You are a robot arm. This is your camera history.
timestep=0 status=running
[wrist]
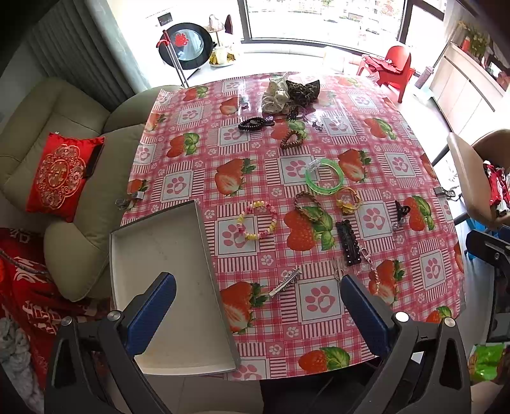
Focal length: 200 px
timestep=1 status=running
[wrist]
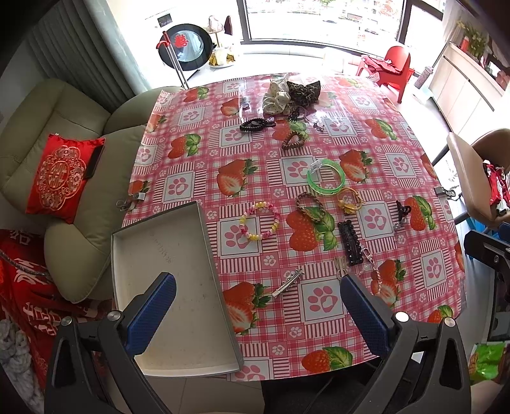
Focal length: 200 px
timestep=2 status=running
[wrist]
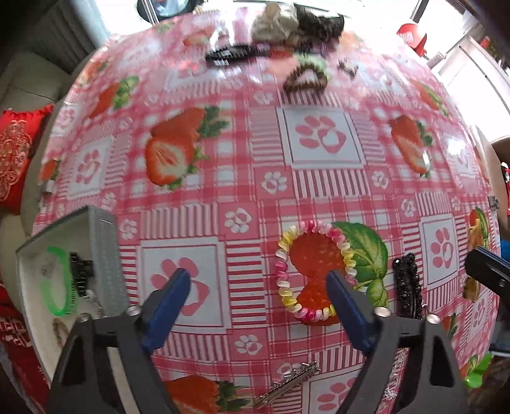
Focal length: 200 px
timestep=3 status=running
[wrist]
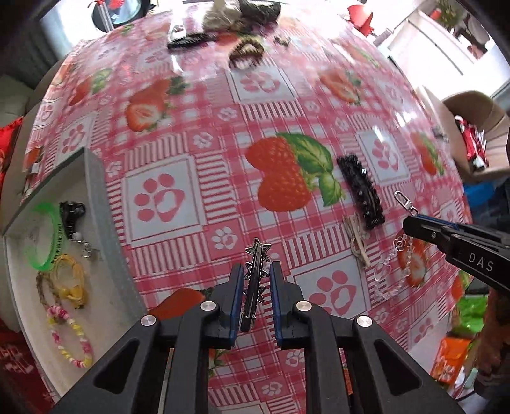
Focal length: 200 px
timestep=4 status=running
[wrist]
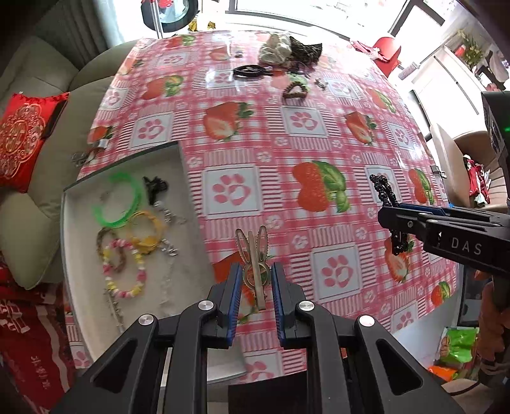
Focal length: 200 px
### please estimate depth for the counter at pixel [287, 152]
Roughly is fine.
28cm

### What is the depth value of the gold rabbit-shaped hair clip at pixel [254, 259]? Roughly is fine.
13cm

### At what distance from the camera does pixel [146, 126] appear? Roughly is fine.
27cm

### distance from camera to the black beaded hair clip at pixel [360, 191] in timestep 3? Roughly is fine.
17cm

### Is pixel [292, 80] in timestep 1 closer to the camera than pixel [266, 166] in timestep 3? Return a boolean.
false

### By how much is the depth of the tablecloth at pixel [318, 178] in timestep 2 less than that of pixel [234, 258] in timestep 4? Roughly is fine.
8cm

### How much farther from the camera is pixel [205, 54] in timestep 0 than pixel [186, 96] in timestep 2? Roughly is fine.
103cm

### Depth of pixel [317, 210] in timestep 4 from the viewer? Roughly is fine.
26cm

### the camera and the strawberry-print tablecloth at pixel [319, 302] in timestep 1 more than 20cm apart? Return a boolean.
true

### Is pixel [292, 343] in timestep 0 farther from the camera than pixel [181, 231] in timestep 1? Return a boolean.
false

